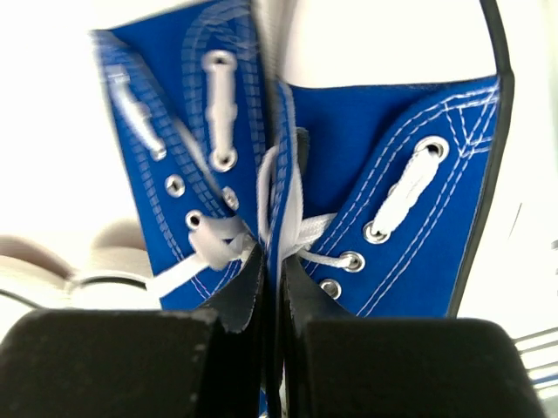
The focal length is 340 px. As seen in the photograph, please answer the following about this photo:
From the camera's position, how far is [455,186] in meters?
0.17

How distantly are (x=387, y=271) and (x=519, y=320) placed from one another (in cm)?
20.2

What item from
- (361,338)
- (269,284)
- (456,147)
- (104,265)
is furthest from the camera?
(104,265)

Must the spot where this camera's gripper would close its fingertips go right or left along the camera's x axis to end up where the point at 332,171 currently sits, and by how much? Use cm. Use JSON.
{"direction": "right", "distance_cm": 2.9}

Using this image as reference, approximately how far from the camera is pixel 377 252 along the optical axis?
0.17 m

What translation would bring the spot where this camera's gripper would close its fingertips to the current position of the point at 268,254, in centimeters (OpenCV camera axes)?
(-0.1, -0.1, -2.4)

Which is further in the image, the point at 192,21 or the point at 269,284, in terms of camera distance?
the point at 192,21

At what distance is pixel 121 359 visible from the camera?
0.03 meters

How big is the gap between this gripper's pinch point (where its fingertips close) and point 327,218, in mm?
36

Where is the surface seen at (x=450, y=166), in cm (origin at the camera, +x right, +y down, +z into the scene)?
(8.1, -2.0, 16.2)

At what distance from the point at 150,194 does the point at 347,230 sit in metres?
0.10

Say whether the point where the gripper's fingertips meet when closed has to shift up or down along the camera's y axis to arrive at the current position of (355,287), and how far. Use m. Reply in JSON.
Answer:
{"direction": "down", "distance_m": 0.023}

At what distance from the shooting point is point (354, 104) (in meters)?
0.17

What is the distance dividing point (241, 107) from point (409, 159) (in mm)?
85

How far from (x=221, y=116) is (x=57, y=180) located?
0.457 ft

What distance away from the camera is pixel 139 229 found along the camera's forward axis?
0.25m

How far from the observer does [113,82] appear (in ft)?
0.58

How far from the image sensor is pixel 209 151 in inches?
6.77

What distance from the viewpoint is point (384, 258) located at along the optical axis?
0.17m

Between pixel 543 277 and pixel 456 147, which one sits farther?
pixel 543 277

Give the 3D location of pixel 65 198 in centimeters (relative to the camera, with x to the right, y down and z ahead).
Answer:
(-15.0, -0.7, 23.7)

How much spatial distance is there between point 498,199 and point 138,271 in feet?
0.81

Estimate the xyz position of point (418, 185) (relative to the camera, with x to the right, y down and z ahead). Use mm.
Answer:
(67, -11, 165)

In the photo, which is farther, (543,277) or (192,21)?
(543,277)

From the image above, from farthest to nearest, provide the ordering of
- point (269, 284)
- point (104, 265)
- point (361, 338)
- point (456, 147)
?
point (104, 265), point (456, 147), point (269, 284), point (361, 338)

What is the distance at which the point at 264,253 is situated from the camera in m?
0.13

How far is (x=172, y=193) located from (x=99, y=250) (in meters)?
0.12
